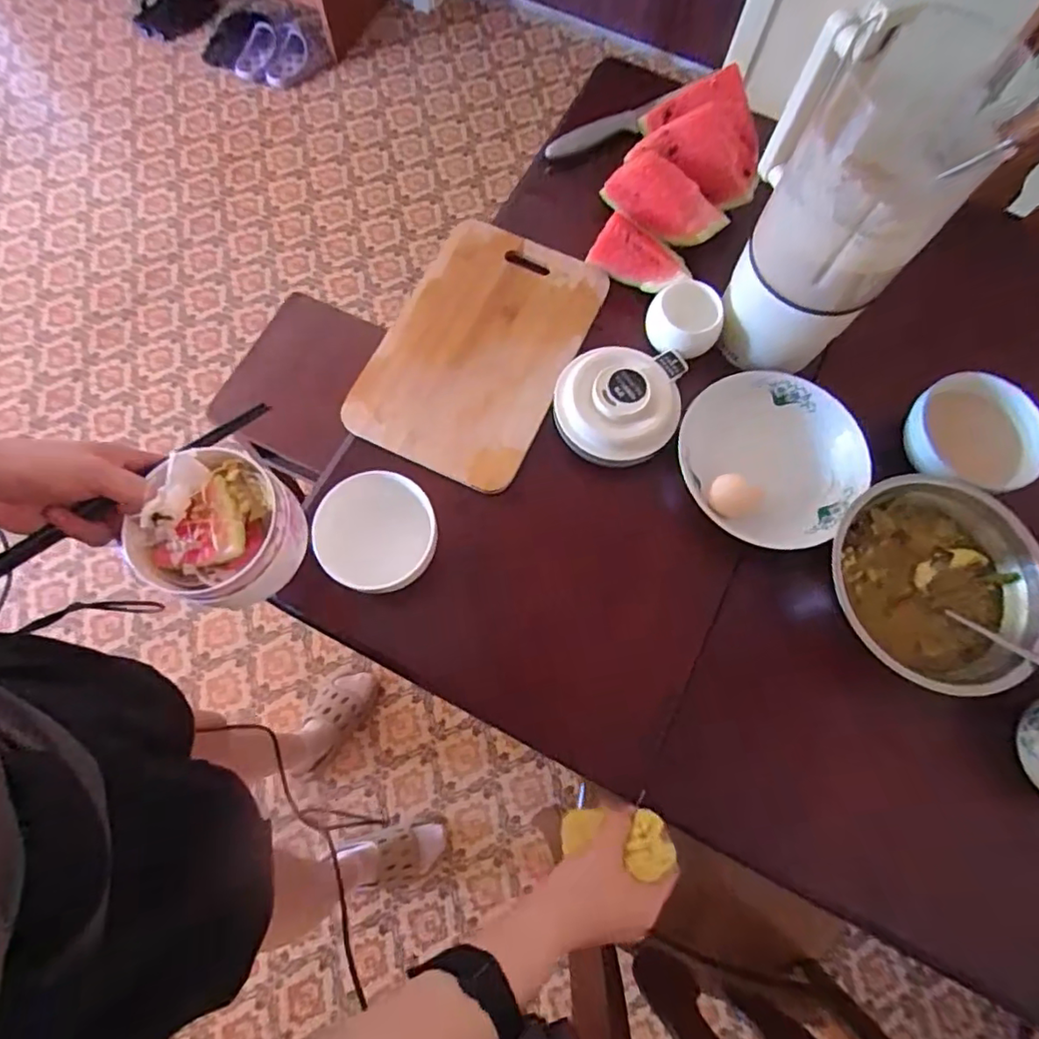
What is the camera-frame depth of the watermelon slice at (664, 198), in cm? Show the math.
Edges: (616, 169), (716, 235)
Actual size parallel to the image plane ~ 13.3 cm
Size in the image = sqrt((716 - 616)**2 + (235 - 169)**2) = 120 px
Focal length ~ 570 px
Distance = focal length * actual size / size in the image = 570 * 13.3 / 120 = 63.2 cm
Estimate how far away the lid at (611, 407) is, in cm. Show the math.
Edges: (552, 406), (681, 406)
Actual size parallel to the image plane ~ 13.3 cm
Size in the image = 681 - 552 = 129 px
Distance = focal length * actual size / size in the image = 570 * 13.3 / 129 = 58.8 cm
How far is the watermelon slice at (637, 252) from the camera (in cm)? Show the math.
Edges: (606, 222), (690, 276)
Actual size parallel to the image plane ~ 11.2 cm
Size in the image = sqrt((690 - 606)**2 + (276 - 222)**2) = 100 px
Distance = focal length * actual size / size in the image = 570 * 11.2 / 100 = 63.8 cm
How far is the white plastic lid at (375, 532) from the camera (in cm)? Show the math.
Edges: (311, 532), (438, 532)
Actual size parallel to the image plane ~ 12.0 cm
Size in the image = 438 - 311 = 127 px
Distance = focal length * actual size / size in the image = 570 * 12.0 / 127 = 53.9 cm
